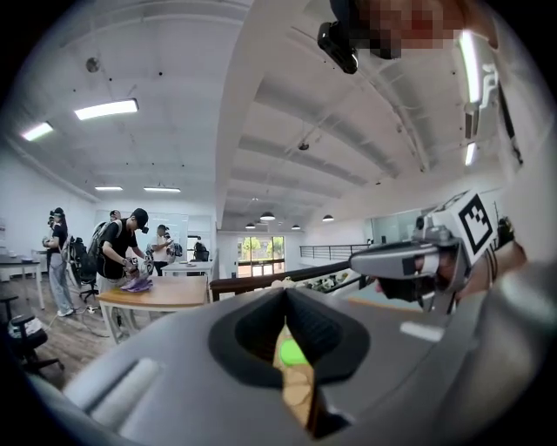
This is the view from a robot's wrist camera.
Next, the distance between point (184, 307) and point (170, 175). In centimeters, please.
About 489.1 cm, straight-line.

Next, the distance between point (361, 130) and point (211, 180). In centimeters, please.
About 499.5 cm, straight-line.

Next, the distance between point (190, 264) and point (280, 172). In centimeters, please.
About 397.4 cm, straight-line.

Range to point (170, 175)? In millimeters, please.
Its depth is about 3639 mm.

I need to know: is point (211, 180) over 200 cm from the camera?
Yes.

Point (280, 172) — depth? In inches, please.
It's roughly 180.3 in from the lens.

